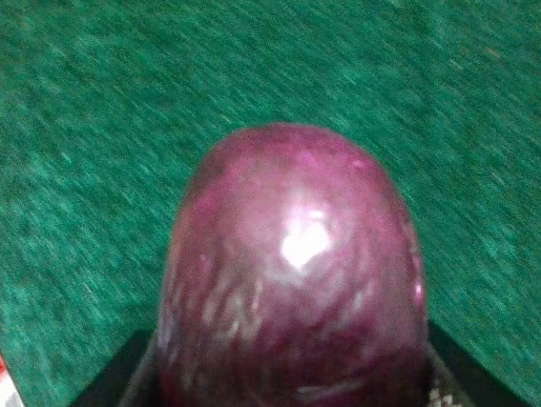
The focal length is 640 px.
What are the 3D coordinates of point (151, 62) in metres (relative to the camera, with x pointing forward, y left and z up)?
(0.185, 0.034, 0.041)

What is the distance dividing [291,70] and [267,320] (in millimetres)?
118

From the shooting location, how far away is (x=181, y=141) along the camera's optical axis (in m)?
0.19

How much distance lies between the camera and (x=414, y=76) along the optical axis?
19.3 cm

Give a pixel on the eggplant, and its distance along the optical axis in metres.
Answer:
[294,266], 0.086 metres

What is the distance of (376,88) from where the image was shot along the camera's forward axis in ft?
0.63

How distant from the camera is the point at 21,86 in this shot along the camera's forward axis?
183mm

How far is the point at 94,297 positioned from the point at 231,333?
0.382ft

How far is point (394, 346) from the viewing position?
9.1cm

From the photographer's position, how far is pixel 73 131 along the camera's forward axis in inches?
7.31

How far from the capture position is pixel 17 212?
18.8cm

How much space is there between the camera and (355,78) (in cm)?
19.2

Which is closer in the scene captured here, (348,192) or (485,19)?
(348,192)

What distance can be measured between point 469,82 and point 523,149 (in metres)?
0.03

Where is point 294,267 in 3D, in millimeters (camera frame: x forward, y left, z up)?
(86, -3, -9)

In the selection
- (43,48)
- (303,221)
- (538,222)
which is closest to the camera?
(303,221)

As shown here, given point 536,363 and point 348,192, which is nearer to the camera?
point 348,192

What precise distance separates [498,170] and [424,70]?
3.9 cm
